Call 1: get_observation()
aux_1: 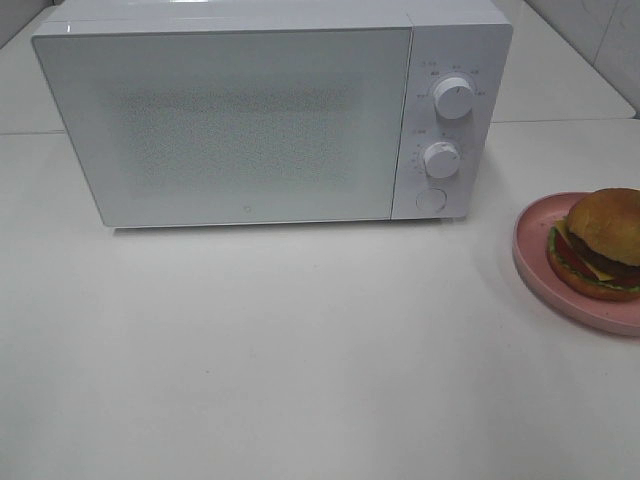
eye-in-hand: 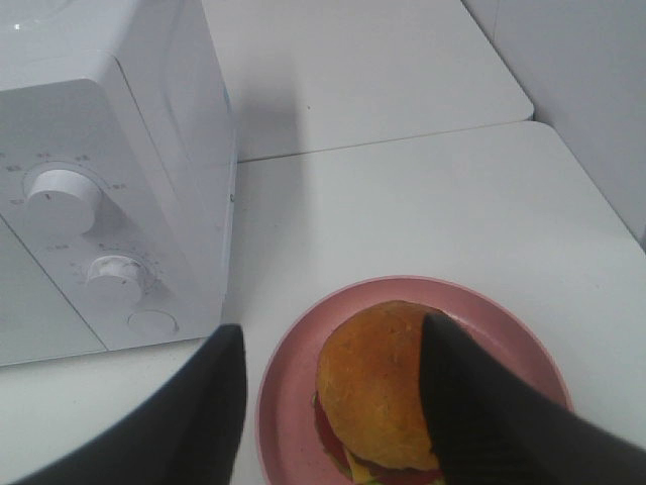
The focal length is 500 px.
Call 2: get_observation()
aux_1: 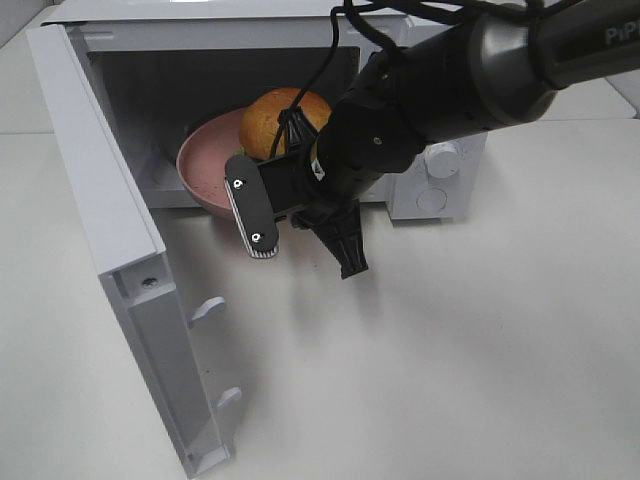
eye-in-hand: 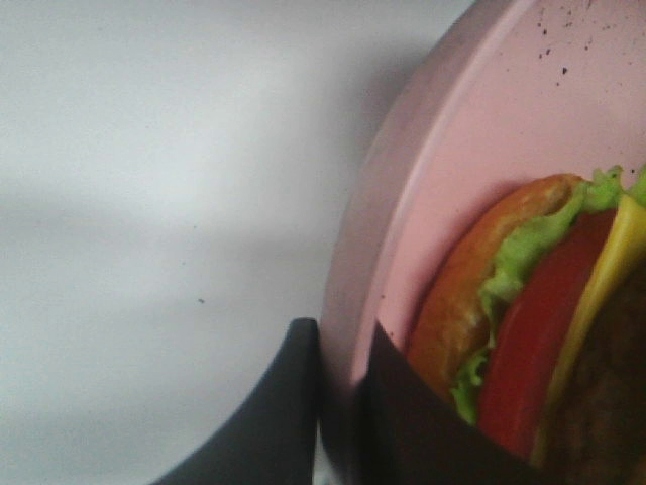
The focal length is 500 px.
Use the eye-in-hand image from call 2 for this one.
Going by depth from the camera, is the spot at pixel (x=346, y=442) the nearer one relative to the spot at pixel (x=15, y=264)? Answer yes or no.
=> Yes
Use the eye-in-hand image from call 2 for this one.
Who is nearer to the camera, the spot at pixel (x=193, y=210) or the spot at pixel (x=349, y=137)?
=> The spot at pixel (x=193, y=210)
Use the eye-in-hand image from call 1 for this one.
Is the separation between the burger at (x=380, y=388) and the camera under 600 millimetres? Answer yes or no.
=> Yes
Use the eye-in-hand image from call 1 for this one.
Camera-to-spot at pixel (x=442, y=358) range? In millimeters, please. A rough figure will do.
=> 100 millimetres
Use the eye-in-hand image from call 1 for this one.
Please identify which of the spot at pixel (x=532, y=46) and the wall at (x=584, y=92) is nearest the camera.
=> The wall at (x=584, y=92)
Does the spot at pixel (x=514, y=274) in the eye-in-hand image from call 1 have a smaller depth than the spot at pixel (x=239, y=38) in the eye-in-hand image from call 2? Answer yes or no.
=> No
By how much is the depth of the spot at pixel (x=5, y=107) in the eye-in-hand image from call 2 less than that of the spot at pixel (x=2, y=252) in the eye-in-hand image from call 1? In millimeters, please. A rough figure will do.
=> 181 millimetres
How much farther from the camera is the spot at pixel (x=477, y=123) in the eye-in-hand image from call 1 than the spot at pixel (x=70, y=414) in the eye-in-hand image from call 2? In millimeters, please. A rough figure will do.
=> 431 millimetres
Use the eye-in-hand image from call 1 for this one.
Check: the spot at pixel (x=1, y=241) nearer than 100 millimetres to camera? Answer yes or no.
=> No
